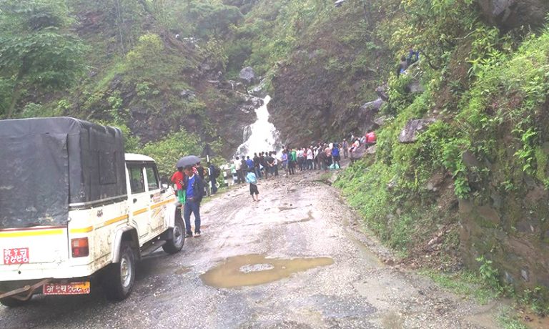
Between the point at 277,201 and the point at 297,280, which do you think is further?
the point at 277,201

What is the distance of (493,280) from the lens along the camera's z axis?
5215 mm

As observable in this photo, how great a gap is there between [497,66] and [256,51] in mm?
44704

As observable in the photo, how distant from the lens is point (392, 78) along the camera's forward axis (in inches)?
561

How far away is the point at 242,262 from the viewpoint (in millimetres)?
7738

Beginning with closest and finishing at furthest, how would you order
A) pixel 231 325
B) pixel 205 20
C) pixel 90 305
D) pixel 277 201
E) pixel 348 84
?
pixel 231 325 < pixel 90 305 < pixel 277 201 < pixel 348 84 < pixel 205 20

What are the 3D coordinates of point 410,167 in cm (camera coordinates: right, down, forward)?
(285, 5, 851)

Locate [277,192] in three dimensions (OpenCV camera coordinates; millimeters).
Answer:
(110, 1247, 17922)

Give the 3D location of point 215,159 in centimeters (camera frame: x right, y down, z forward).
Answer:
(-442, -40, 3044)

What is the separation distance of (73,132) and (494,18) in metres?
7.45

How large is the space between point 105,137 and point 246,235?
4.81m

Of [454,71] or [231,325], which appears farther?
[454,71]

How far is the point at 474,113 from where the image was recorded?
5574 millimetres

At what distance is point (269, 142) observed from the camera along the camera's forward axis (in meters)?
34.3

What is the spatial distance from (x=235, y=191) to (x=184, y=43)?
3130cm

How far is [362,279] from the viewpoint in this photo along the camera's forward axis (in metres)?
6.34

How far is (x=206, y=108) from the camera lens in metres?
37.3

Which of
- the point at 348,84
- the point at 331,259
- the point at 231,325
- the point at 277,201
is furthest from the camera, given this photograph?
the point at 348,84

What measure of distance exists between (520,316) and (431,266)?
188 cm

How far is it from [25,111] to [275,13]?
40.3m

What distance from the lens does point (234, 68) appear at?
50.0 meters

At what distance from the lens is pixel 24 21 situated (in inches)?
571
